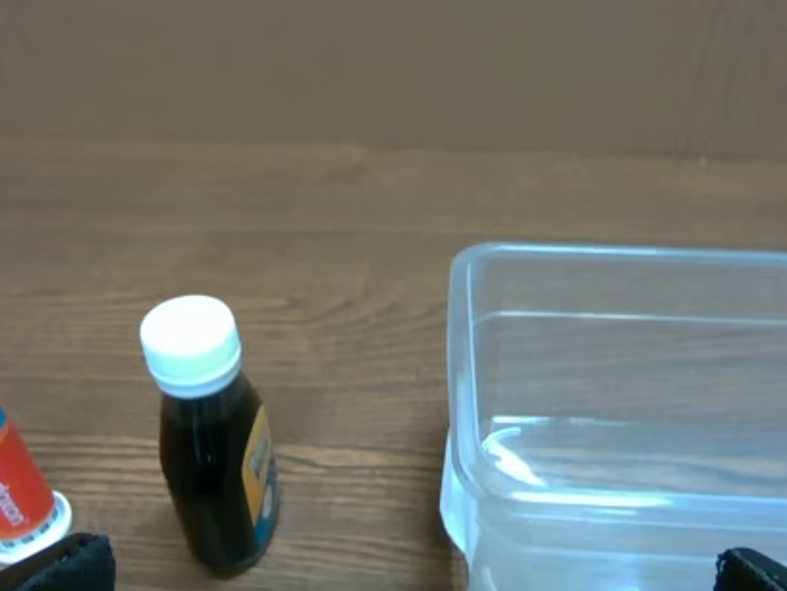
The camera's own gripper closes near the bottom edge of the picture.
What lateral correction lines the TCP up with the container @ <720, 398> (millimetres)? Answer: 153 right
If we only count the gripper's forward direction, how far is the container @ <720, 398> from the fingertips (millimetres)? Digits only. Answer: 196
